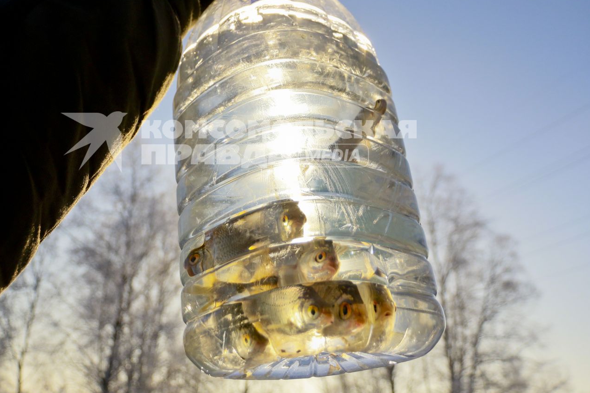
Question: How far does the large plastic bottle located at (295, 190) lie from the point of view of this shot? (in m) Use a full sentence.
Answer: The distance from the camera to the large plastic bottle located at (295, 190) is 0.370 m.

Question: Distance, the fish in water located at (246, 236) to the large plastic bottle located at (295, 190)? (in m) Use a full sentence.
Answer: The large plastic bottle located at (295, 190) lies at a distance from the fish in water located at (246, 236) of about 0.051 m.

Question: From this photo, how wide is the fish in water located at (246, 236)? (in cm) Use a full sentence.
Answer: Width-wise, the fish in water located at (246, 236) comes in at 4.0 cm.

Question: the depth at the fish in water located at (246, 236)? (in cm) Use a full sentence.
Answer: The fish in water located at (246, 236) has a depth from the camera of 34.2 cm.

